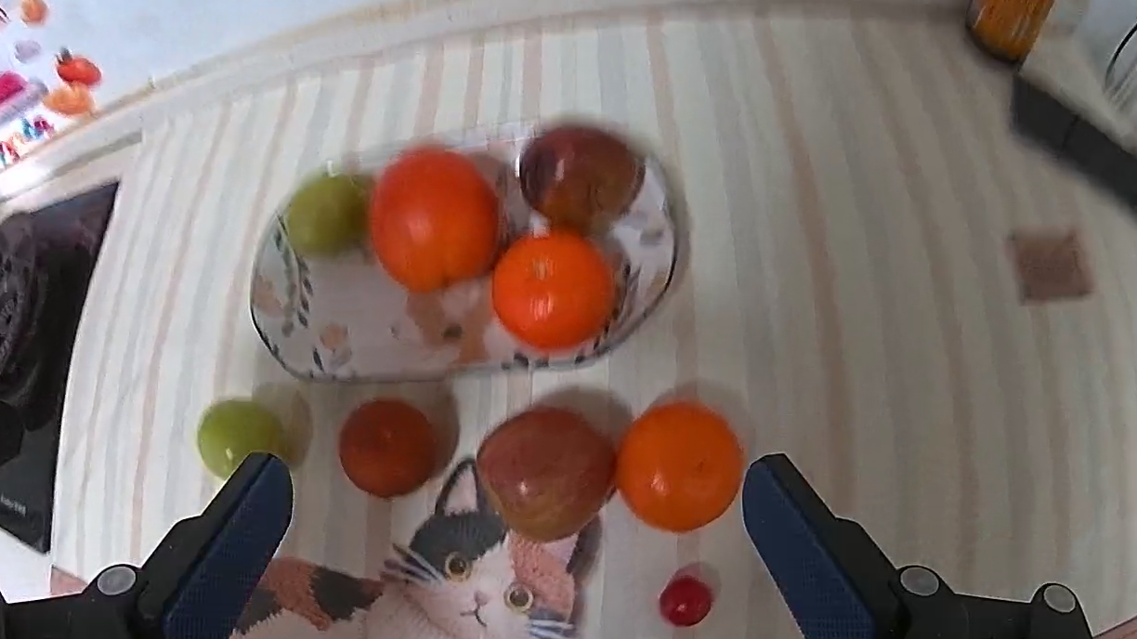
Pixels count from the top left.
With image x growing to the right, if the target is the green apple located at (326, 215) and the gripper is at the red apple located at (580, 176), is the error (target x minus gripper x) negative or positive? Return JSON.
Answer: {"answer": "negative"}
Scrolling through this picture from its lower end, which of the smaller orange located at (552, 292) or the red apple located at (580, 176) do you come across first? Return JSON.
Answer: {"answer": "the smaller orange"}
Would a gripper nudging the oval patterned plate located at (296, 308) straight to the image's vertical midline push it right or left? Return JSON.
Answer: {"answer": "right"}
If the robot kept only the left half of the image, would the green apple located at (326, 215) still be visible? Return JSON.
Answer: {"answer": "yes"}
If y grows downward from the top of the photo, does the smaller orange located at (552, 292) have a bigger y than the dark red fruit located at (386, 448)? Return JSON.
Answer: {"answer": "no"}
